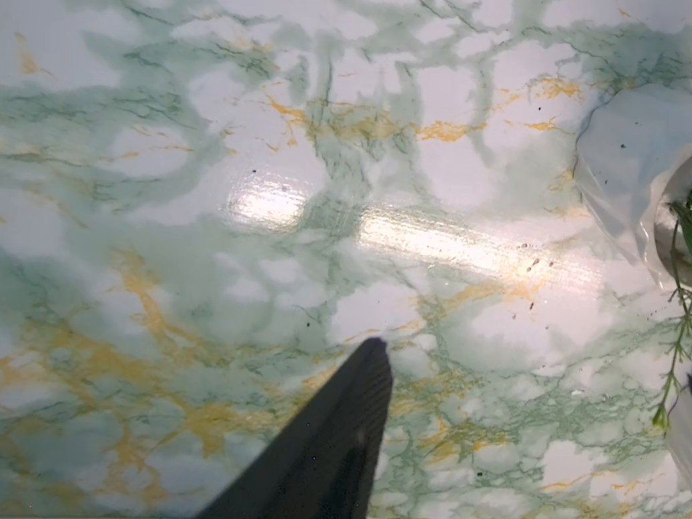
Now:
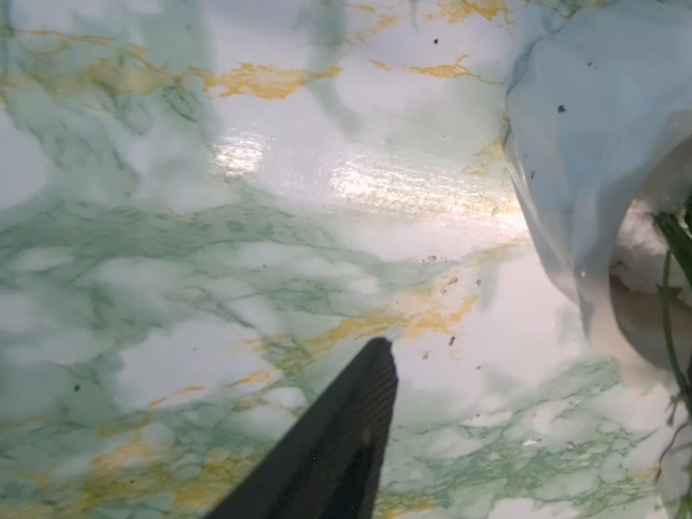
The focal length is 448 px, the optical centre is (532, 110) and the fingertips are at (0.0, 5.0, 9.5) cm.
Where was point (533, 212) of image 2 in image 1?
[603, 205]
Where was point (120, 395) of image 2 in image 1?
[330, 332]
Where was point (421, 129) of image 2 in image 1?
[526, 161]
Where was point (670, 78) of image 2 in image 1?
[678, 130]
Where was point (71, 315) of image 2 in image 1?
[316, 273]
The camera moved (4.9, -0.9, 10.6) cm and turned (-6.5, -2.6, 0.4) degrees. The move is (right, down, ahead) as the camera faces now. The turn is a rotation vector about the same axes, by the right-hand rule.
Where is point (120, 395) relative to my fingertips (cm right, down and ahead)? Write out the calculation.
Match in image 1: (330, 332)
Lens distortion: small
Without the rotation = (330, 332) rotated by (6.5, 2.6, -0.4) degrees = (364, 270)
Parallax in x = 364 - 120 = 244 px
Pixels from centre = 364 - 532 = -168 px
Depth = (focal length * move right - pixels from centre * move ahead) / parallax = (448 * 4.9 - (-168) * 10.6) / 244 = (2195.2 - (-1780.8)) / 244 = 3976 / 244 = 16.3 cm
Right of the camera ~ -15.1 cm
Down from the camera ~ 9.8 cm
Offset = (right, down, depth) - fingertips = (-15.1, 9.8, 16.3) - (0.0, 5.0, 9.5) = (-15.1, 4.8, 6.8) cm
Is that point where the fingertips would close? no
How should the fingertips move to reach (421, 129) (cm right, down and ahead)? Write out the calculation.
Match in image 1: (526, 161)
Lens distortion: small
Without the rotation = (526, 161) rotated by (6.5, 2.6, -0.4) degrees = (547, 110)
Parallax in x = 547 - 421 = 126 px
Pixels from centre = 547 - 532 = 15 px
Depth = (focal length * move right - pixels from centre * move ahead) / parallax = (448 * 4.9 - 15 * 10.6) / 126 = (2195.2 - 159) / 126 = 2036.2 / 126 = 16.2 cm
Right of the camera = (x - centre x) * depth / focal length = (421 - 532) * 16.2 / 448 = -4.0 cm
Down from the camera = (y - centre y) * depth / focal length = (129 - 110) * 16.2 / 448 = 0.7 cm
Offset = (right, down, depth) - fingertips = (-4.0, 0.7, 16.2) - (0.0, 5.0, 9.5) = (-4.0, -4.3, 6.7) cm
Is that point where the fingertips would close? no
